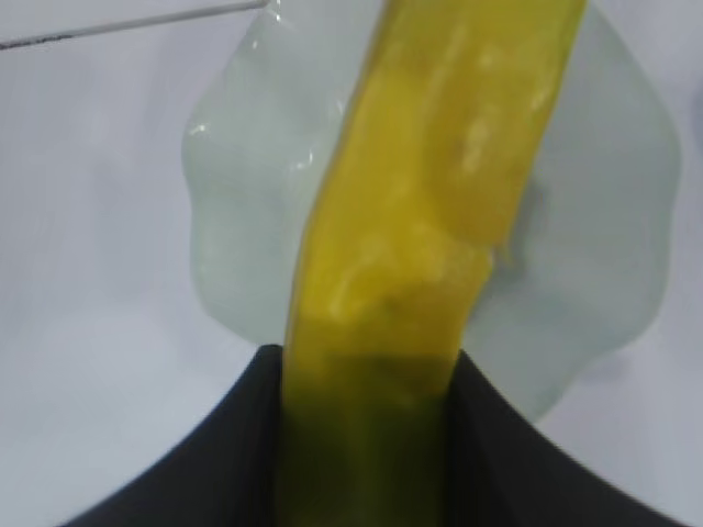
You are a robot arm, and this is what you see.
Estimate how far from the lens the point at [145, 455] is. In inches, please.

Close to 11 inches.

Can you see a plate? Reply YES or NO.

YES

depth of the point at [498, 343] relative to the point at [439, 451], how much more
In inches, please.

7 inches, approximately.

